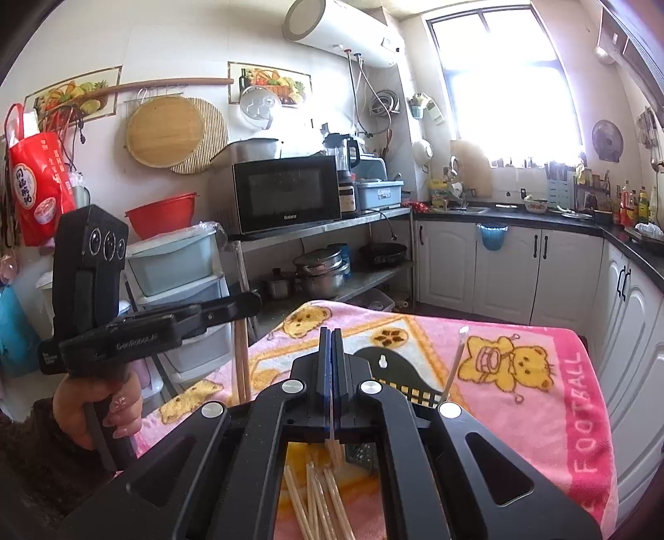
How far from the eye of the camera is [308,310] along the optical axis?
747 millimetres

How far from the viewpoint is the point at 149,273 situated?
2.153 feet

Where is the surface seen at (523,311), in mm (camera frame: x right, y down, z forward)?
(1151, 225, 1176)

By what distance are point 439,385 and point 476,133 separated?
79.96 inches

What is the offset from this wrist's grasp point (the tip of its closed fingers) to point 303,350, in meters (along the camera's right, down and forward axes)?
(-0.062, 0.142, 0.441)

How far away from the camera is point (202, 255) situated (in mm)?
773

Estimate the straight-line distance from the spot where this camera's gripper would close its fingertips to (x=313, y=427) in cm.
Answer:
6.5

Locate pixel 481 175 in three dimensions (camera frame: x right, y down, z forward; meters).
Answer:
(1.151, -0.743, 1.578)

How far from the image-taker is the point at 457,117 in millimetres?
1644

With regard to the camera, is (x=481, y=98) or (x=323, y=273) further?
(x=481, y=98)

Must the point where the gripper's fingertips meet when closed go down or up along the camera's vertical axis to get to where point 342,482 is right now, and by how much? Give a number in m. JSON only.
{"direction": "down", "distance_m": 0.233}

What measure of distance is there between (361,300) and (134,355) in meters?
1.361

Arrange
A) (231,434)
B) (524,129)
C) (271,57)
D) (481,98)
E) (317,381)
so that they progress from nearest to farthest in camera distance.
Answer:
1. (231,434)
2. (317,381)
3. (271,57)
4. (524,129)
5. (481,98)

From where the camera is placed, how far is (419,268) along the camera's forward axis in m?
1.661

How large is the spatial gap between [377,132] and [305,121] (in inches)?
25.01

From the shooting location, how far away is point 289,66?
46.95 inches

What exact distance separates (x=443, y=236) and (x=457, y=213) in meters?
0.176

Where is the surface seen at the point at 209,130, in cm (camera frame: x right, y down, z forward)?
(-56.2, -66.9, 96.1)

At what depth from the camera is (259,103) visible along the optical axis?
3.550 ft

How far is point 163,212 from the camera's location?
0.678 meters

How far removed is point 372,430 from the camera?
6.5 centimetres

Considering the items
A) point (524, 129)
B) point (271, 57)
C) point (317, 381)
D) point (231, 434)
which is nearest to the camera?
point (231, 434)

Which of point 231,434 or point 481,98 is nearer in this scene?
point 231,434

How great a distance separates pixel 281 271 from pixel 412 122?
147.7cm

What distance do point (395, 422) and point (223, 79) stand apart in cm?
146.9

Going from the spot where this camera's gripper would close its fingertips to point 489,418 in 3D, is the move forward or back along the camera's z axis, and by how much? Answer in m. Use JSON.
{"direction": "forward", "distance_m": 0.161}

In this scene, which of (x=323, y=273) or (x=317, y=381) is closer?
(x=317, y=381)
